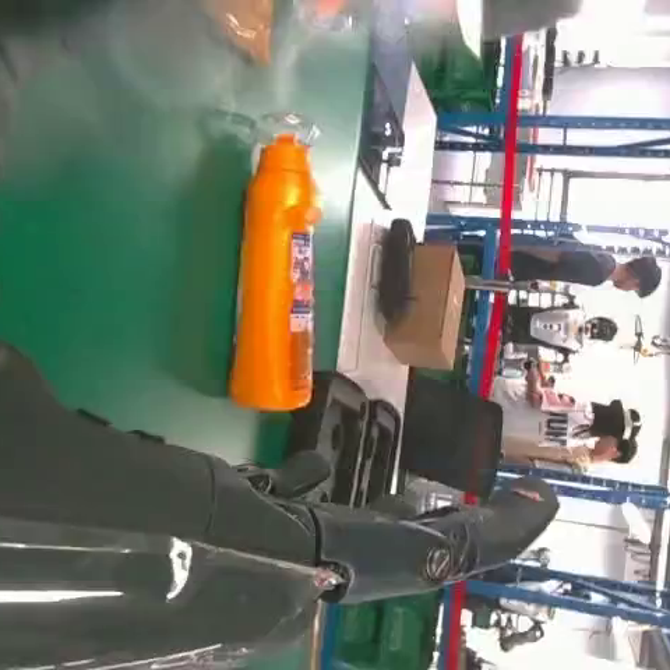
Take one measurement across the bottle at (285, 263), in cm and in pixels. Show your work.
Physical size ~ 7.0 cm
Edge pixels: (242, 260), (313, 266)
Apparent size = sqrt((313 - 242)**2 + (266 - 260)**2) = 71 px
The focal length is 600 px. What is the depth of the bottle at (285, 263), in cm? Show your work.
Depth = focal length * physical size / apparent size = 600 * 7.0 / 71 = 59.2 cm
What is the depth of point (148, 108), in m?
0.450
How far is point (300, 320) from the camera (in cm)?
60.0
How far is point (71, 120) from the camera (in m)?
0.378
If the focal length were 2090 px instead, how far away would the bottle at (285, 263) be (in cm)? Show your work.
Depth = focal length * physical size / apparent size = 2090 * 7.0 / 71 = 206.1 cm
